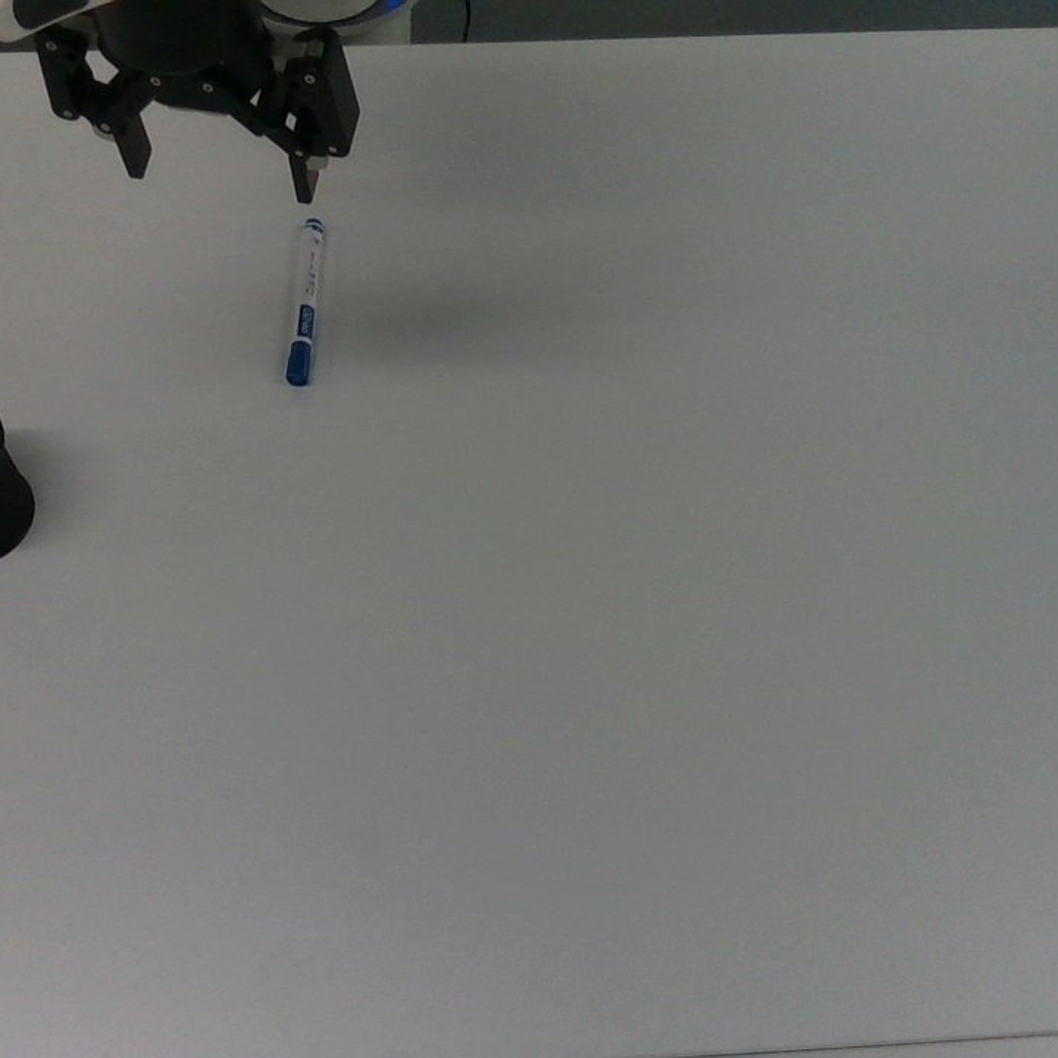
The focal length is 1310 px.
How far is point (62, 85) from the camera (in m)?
0.635
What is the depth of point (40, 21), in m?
0.509
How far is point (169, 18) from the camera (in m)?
0.543
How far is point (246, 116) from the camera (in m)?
0.622
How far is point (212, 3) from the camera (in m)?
0.546
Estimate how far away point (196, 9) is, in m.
0.544
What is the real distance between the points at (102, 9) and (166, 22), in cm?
2.9
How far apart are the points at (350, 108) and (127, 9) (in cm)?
13.1
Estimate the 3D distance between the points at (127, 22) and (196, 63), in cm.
3.4
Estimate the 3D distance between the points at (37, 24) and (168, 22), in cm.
5.8
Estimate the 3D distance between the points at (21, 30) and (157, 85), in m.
0.108
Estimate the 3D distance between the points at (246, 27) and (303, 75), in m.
0.034
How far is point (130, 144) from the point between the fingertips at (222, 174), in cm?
5.0
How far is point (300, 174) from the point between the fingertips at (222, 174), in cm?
5.5
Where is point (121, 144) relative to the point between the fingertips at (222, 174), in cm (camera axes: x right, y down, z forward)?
-4.8, -0.8, -2.5
